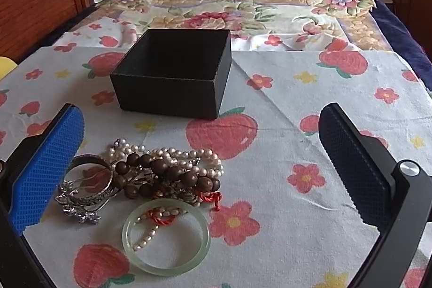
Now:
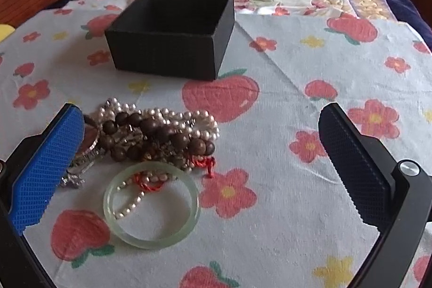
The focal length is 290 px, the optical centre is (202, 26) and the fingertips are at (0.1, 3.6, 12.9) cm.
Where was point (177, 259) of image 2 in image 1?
[192, 283]
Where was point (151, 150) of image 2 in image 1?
[162, 188]
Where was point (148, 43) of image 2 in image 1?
[152, 87]
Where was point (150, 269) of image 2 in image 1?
out of view
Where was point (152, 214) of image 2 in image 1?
[167, 246]
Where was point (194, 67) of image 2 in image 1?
[196, 108]
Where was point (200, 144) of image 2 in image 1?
[207, 181]
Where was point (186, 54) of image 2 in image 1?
[188, 96]
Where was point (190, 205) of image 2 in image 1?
[201, 236]
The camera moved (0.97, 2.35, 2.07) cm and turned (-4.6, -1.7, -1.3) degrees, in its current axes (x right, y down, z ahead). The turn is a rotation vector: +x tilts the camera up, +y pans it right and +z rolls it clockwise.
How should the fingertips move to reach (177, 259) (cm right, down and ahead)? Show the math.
In image 1: (192, 283)
Lens distortion: large, but it has little effect on this depth
Without the rotation = (192, 283) rotated by (4.6, 1.7, 1.3) degrees = (196, 244)
Shift in x = 196 − 177 = 19 px
Pixels from centre = 196 − 202 = -6 px
Depth = (focal length × move right − pixels from centre × move ahead) / shift = (290 × 0.97 − (-6) × 2.07) / 19 = (281.3 − (-12.42)) / 19 = 293.72 / 19 = 15.5 cm
Right of the camera ≈ -1.7 cm
Down from the camera ≈ 16.4 cm
From the fingertips = (right, down, depth) − fingertips = (-1.7, 16.4, 15.5) − (0.1, 3.6, 12.9) = (-1.8, 12.8, 2.6) cm
Would closing now pinch that exact spot? no
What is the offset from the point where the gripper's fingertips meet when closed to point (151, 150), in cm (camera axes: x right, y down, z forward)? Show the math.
In image 1: (162, 188)
Lens distortion: too large to triangulate
Depth by eye ≈ 21.9 cm
Right of the camera ≈ -4.1 cm
Down from the camera ≈ 10.1 cm
From the fingertips = (right, down, depth) − fingertips = (-4.1, 10.1, 21.9) − (0.1, 3.6, 12.9) = (-4.2, 6.5, 9.0) cm
Would closing now pinch that exact spot? no
